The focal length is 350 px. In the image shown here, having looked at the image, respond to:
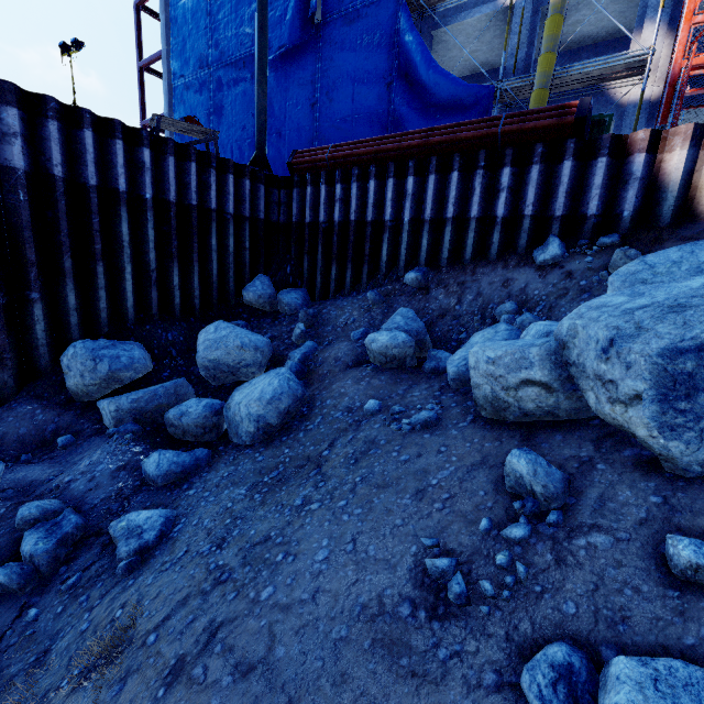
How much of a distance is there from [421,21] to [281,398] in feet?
58.5

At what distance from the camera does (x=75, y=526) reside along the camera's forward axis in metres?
4.00

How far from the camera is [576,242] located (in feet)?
20.3

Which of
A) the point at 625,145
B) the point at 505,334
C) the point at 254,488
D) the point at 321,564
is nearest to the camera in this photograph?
the point at 321,564

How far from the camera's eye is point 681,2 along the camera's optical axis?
10.5m

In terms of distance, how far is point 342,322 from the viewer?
775cm

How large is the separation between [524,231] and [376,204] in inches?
135

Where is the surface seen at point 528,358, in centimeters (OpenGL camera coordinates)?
(141, -5, -282)

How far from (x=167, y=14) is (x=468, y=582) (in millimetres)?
35691

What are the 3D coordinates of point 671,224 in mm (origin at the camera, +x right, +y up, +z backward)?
(4975, 1978, -5480)

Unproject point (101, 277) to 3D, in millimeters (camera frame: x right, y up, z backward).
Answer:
(-4877, 1447, -6859)

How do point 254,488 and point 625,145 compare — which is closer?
point 254,488

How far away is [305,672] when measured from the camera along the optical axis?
190 centimetres

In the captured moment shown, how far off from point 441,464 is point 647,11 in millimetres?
16123

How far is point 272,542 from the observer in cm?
289

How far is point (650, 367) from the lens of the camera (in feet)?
6.47

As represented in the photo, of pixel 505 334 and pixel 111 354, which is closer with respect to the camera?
pixel 505 334

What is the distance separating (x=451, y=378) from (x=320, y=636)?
2969mm

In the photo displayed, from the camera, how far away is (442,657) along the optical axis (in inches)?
68.2

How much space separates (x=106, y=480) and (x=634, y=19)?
2168 centimetres

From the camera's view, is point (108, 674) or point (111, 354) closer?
point (108, 674)

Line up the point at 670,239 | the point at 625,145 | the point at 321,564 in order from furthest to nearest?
1. the point at 625,145
2. the point at 670,239
3. the point at 321,564

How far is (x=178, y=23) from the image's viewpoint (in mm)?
20688
